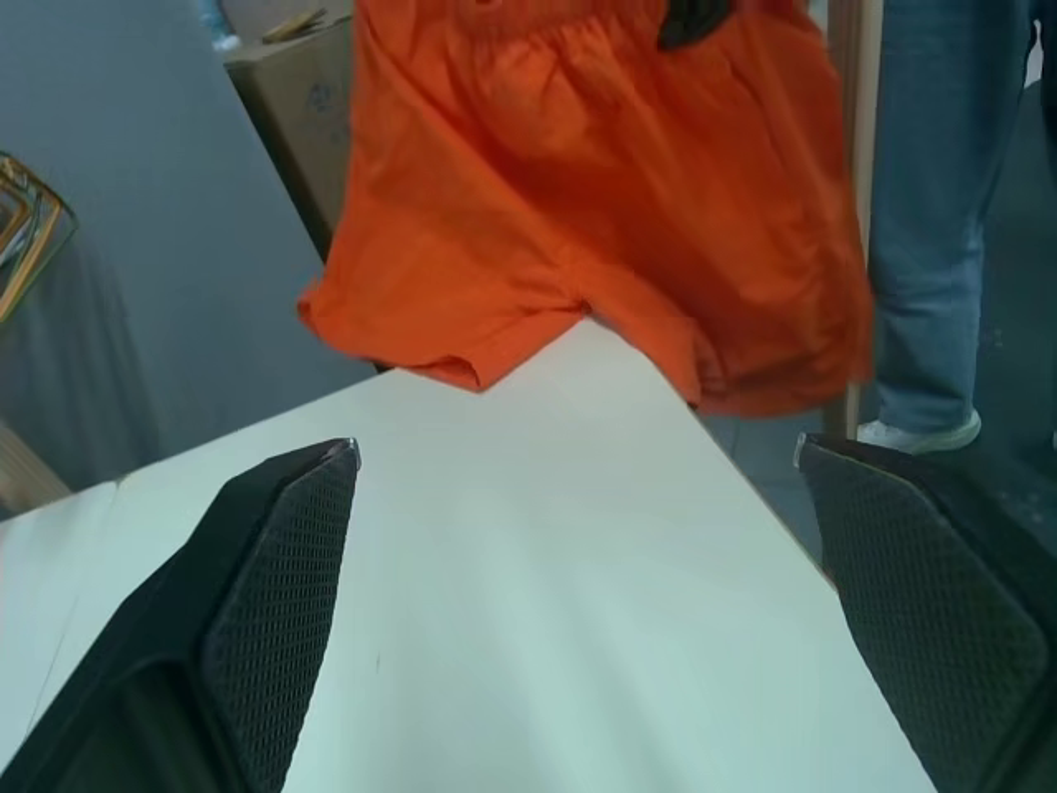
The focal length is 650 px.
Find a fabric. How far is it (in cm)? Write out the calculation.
Position in the image: (552, 172)
Opposite edges: (346, 207), (853, 207)
Size in the image = 853 - 346 = 507 px
Real size ≈ 37.8 cm
Depth = focal length × real size / size in the image = 650 × 37.8 / 507 = 48.5 cm
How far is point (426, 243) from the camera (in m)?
0.506
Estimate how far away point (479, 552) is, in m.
0.344
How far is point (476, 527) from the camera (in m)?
0.360
